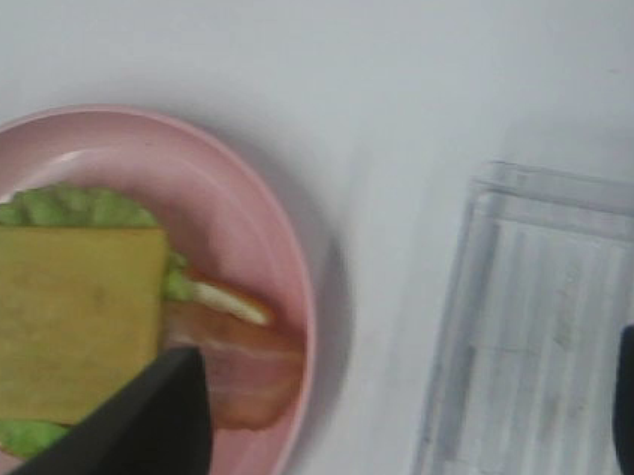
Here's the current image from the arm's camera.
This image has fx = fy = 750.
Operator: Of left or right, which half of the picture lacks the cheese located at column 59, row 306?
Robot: Right.
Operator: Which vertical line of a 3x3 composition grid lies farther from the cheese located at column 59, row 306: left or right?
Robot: Right.
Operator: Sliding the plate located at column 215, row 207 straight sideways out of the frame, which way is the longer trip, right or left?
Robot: Right.
